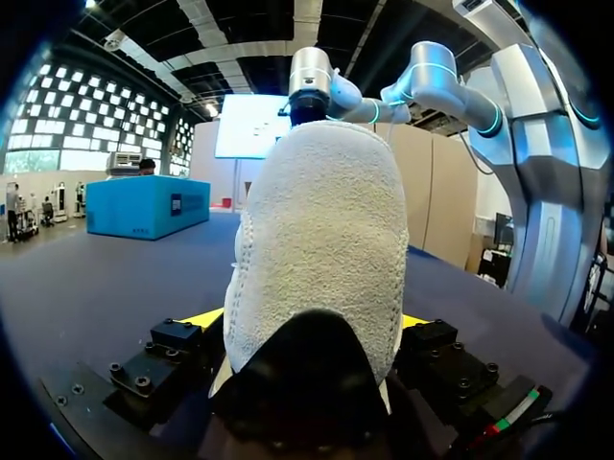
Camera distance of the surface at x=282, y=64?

3.44 metres

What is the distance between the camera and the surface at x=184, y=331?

0.06 metres

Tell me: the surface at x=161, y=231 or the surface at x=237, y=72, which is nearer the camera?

the surface at x=161, y=231

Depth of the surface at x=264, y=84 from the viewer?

4.09 metres

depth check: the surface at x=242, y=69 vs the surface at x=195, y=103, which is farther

the surface at x=195, y=103

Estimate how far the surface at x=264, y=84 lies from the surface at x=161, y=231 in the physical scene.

5.40 metres

